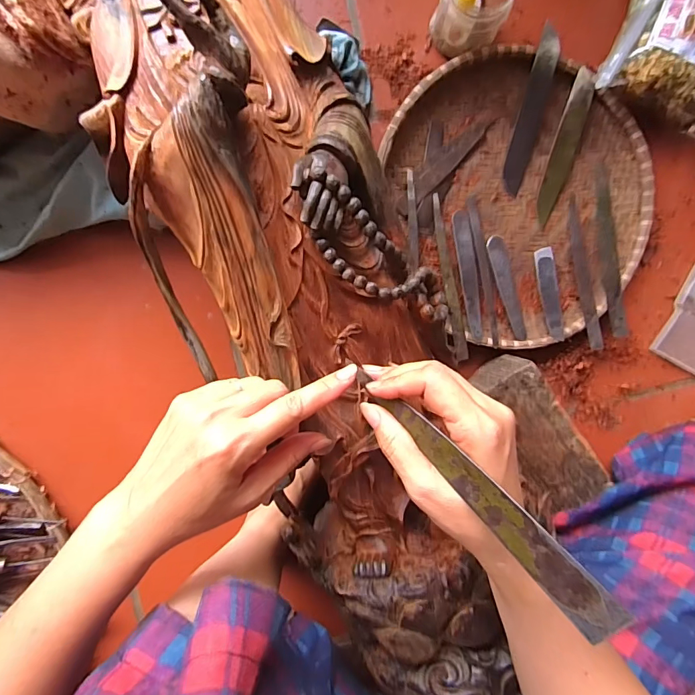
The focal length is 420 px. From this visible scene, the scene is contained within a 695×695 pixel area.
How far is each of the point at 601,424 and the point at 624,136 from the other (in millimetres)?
361

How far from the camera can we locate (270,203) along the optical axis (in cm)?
26.7

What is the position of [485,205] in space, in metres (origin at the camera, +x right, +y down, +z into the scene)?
(0.169, -0.175, 0.512)

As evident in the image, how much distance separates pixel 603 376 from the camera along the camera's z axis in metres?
0.546

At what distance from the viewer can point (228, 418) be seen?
239 millimetres

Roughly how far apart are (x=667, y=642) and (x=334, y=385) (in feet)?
1.390

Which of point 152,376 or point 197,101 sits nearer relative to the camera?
point 197,101

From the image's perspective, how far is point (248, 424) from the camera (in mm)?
237

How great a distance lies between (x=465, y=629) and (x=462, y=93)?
546 millimetres

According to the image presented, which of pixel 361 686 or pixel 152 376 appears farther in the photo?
pixel 152 376

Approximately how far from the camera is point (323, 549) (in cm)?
38.1

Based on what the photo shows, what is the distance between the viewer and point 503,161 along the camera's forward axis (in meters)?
0.508

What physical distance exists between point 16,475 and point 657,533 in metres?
0.704

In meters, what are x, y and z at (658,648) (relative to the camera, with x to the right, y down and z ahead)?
(0.293, 0.283, 0.392)

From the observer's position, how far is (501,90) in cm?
49.8

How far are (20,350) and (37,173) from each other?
211mm

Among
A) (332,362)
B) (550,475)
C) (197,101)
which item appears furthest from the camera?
(550,475)

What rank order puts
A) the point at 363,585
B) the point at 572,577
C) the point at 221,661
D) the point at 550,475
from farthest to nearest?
the point at 550,475
the point at 363,585
the point at 572,577
the point at 221,661

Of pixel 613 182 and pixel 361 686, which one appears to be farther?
pixel 613 182

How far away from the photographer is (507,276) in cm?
51.3

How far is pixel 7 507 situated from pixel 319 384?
479 mm

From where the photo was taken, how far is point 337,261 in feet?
0.881

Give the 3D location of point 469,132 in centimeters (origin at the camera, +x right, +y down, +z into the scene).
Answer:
(14.7, -25.9, 50.0)
